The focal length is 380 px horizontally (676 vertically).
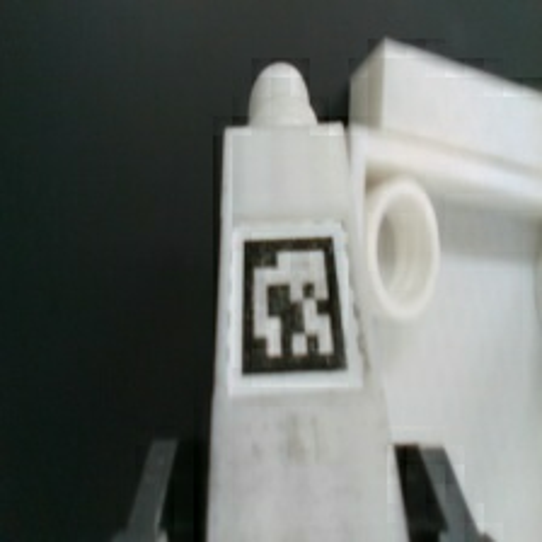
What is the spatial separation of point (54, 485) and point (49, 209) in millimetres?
60

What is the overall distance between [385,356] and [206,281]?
8.6 centimetres

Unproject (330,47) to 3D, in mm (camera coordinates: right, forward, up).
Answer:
(26, 181, 58)

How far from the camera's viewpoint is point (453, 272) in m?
0.192

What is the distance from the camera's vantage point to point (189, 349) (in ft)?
0.529

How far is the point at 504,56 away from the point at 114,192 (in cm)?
20.2

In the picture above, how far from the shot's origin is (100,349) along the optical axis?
15.2 cm

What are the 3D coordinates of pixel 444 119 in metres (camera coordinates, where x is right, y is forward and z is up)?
(0.071, 0.161, 0.035)

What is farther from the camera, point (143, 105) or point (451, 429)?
point (451, 429)

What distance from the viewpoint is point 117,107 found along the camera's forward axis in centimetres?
15.5

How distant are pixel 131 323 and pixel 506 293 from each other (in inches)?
7.26

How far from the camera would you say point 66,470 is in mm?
149

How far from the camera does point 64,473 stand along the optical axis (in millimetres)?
148

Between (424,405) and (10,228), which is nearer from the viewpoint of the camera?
(10,228)

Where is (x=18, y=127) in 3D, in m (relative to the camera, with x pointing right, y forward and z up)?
(-0.098, 0.146, 0.030)

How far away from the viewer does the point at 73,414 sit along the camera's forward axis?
150 millimetres

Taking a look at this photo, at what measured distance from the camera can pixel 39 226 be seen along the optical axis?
14.7cm

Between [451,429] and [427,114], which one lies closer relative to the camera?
[427,114]

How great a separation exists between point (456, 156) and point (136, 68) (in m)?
0.135

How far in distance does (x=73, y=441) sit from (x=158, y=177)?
0.219 feet

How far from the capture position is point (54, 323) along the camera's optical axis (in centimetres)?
14.8
